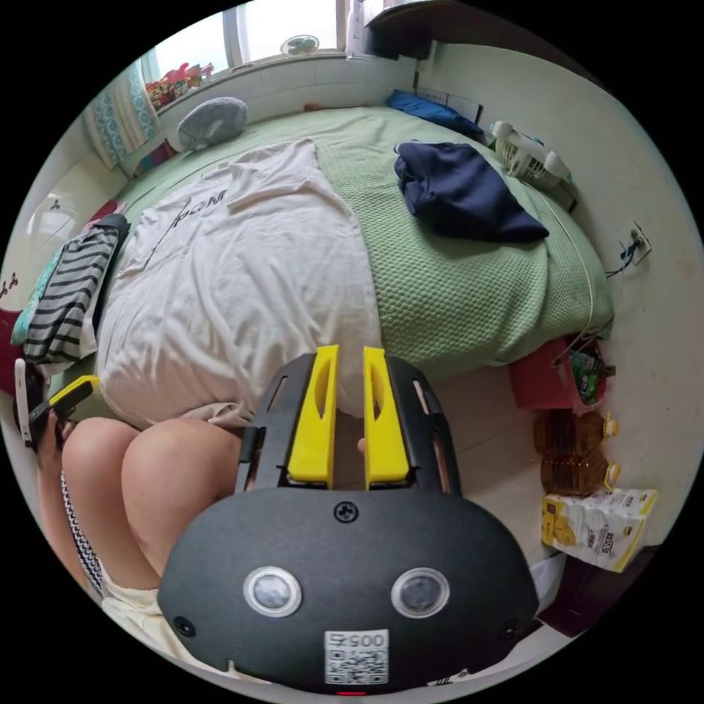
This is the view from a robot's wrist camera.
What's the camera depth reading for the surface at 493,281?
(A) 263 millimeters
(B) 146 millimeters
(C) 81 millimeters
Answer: A
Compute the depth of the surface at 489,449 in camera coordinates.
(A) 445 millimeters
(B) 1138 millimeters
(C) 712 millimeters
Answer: C
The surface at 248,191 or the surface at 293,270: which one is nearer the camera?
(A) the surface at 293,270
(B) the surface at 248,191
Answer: A
